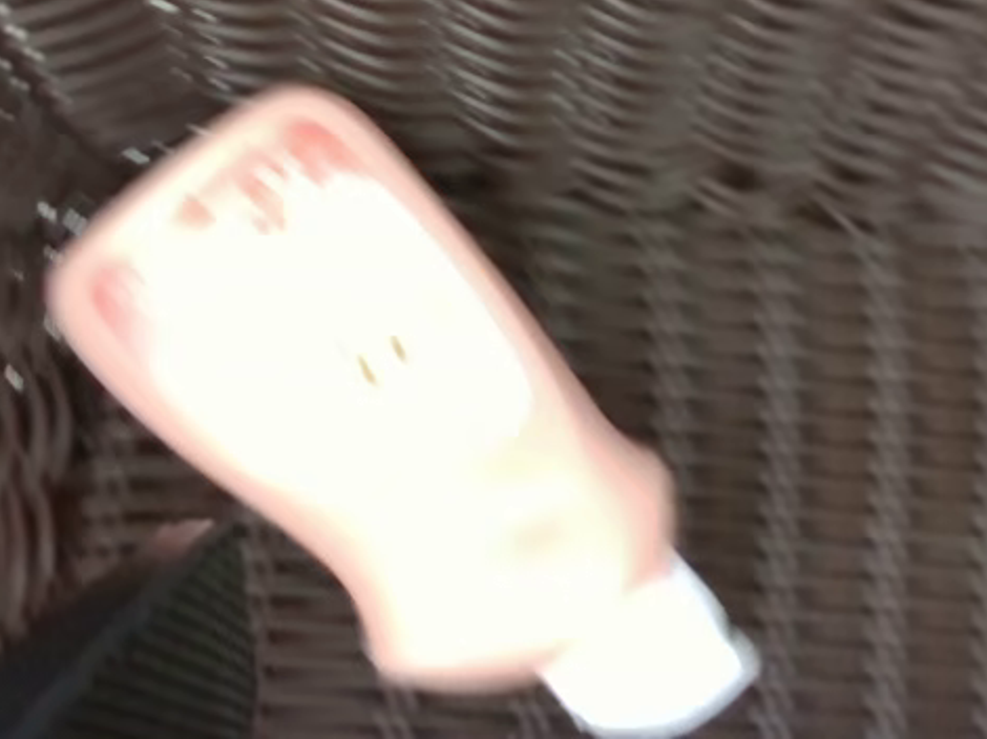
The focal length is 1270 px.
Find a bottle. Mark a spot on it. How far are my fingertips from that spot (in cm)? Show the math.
Where the fingertips would meet: pixel (665, 555), depth ≈ 12.4 cm
Bottle: pixel (280, 299), depth ≈ 18.3 cm
Ahead = object depth - fingertip depth = 18.3 - 12.4 = 5.9 cm
Right of the fingertips ≈ -5.4 cm
Down from the fingertips ≈ -2.2 cm
Total distance = √(ahead² + right² + down²) = √(5.9² + (-5.4)² + (-2.2)²) = 8.3 cm
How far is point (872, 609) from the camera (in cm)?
22.8
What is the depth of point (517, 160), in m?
0.226
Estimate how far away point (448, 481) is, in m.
0.186
